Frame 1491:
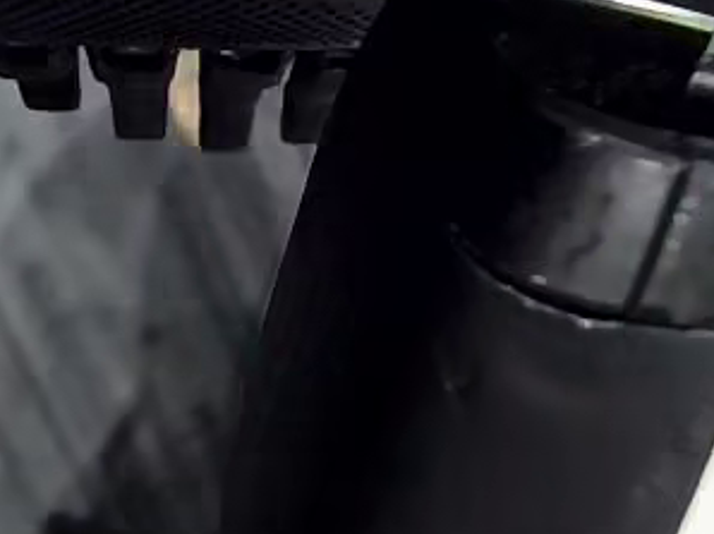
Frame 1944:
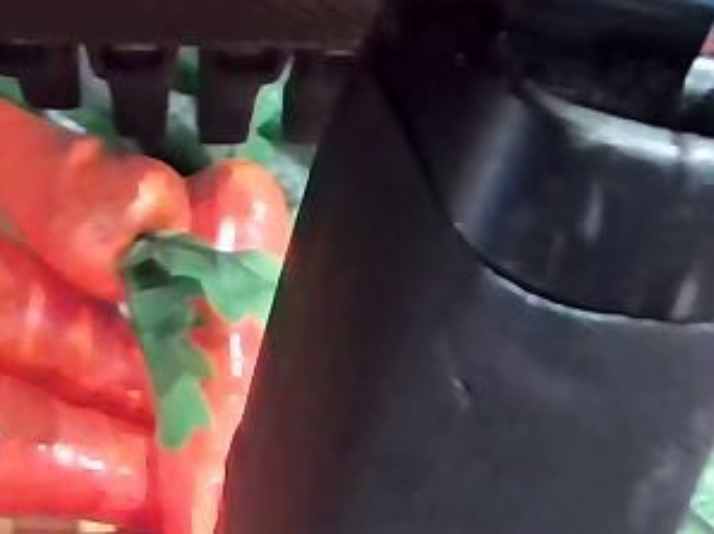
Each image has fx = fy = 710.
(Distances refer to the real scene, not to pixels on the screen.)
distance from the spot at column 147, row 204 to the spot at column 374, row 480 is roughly 15.8cm
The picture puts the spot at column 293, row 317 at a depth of 6.7cm.
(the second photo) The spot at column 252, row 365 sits 18.7cm from the camera.
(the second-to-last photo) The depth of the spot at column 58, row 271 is 73.7cm.
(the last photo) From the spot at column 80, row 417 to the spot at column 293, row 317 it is 13.6cm.
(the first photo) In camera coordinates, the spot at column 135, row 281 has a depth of 81.9cm.
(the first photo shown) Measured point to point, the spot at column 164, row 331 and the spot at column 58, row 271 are 16.3cm apart.
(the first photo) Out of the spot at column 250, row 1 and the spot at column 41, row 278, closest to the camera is the spot at column 250, row 1.
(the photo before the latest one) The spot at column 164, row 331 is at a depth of 85.3cm.
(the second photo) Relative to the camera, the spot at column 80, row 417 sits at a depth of 18.1cm.
